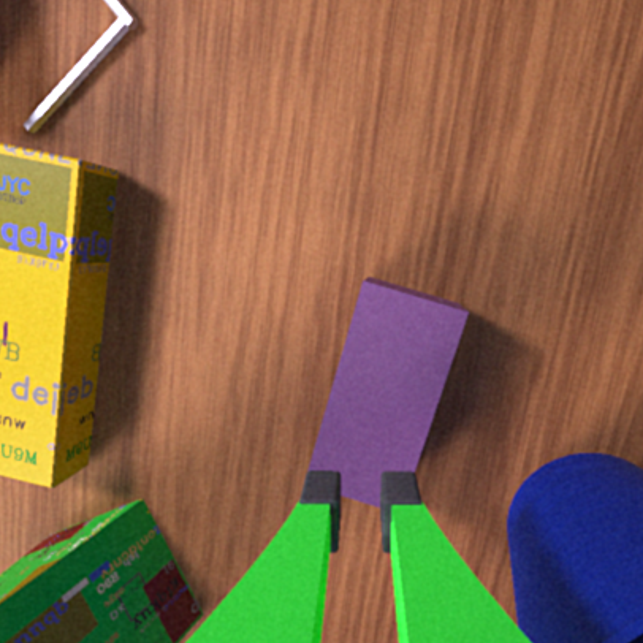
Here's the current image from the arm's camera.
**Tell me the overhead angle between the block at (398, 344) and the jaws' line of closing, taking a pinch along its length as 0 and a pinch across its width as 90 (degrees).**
about 74 deg

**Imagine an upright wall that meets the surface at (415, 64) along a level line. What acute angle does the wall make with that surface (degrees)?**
about 90 deg

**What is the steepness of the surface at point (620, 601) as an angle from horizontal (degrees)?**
about 82 deg

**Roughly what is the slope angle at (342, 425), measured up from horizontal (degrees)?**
about 0 deg

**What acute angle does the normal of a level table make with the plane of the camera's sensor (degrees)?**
about 77 deg

